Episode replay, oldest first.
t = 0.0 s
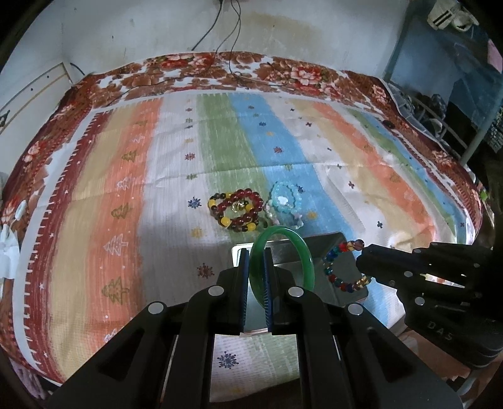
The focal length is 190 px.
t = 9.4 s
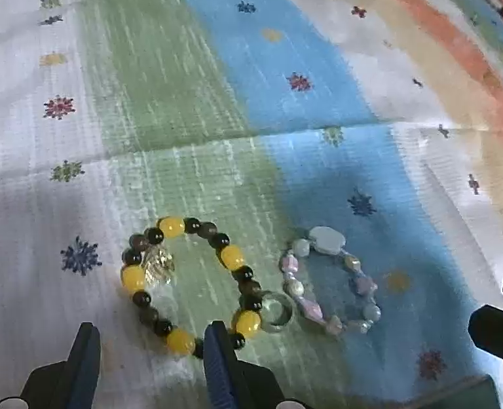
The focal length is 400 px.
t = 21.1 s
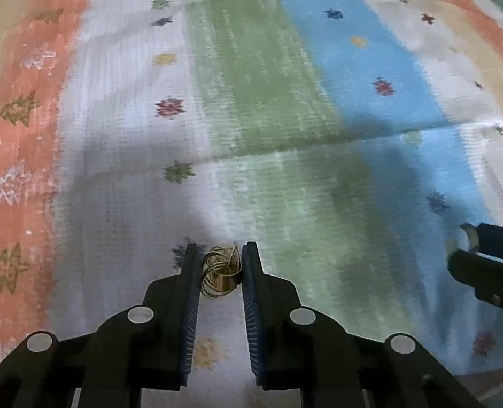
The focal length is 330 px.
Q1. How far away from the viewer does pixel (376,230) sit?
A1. around 21.8 centimeters

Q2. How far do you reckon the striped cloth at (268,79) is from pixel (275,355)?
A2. around 23.6 centimeters

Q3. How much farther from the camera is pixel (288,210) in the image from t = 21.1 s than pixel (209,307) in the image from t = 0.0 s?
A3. 14.9 centimeters

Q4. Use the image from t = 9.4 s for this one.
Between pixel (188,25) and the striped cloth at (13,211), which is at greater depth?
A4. pixel (188,25)

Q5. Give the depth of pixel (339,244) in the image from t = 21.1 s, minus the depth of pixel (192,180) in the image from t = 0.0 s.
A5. -11.8 centimeters

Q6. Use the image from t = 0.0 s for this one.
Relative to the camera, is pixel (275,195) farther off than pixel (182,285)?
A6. yes

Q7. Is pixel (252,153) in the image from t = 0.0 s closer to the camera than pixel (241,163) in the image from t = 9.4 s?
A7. no

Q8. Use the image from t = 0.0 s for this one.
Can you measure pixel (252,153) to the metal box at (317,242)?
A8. around 24.8 centimeters

